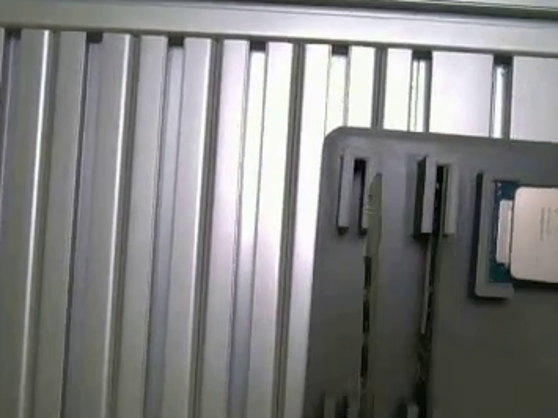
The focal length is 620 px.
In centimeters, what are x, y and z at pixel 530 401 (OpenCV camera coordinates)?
(11.7, 9.0, 27.5)

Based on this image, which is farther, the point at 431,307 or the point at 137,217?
the point at 137,217

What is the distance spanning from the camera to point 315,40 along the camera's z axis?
308 mm

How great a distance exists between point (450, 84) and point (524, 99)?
37mm

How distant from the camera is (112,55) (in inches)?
12.28

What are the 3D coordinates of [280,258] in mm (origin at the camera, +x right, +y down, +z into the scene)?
(1, 24, 296)

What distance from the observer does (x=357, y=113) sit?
0.991ft

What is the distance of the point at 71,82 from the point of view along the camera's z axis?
312 mm

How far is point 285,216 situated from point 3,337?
0.15m

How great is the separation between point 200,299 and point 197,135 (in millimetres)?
79

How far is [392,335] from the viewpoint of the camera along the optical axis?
0.925ft

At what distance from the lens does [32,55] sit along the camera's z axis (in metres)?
0.31

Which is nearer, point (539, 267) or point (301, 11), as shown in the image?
point (539, 267)

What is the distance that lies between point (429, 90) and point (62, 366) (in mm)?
221

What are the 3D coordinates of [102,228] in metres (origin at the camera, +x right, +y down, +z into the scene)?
(-0.084, 0.010, 0.302)

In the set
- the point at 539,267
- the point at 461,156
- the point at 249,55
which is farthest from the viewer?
the point at 249,55

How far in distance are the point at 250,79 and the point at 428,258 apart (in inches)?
4.82

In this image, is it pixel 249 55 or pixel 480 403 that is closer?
pixel 480 403

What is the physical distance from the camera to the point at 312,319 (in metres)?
0.29

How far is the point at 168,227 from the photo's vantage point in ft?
0.99

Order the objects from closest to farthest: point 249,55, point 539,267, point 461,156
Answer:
point 539,267 < point 461,156 < point 249,55

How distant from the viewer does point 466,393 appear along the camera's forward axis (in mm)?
277

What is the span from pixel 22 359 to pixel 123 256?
0.225 ft
